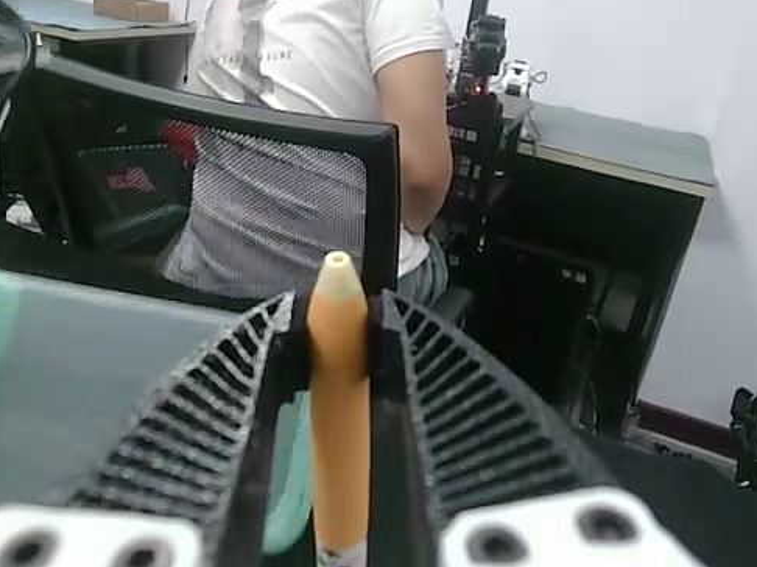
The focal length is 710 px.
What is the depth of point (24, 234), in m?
0.703
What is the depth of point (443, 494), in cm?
8.1
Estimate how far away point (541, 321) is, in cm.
171.6
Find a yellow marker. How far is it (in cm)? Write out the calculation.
Pixel: (338, 307)
Edge pixels: (312, 404), (368, 403)
Span in pixels = √((368 − 312)² + (404 − 403)²) = 56 px
Actual span ≈ 1.1 cm
Depth = focal length × actual span / span in pixels = 710 × 1.1 / 56 = 13.9 cm
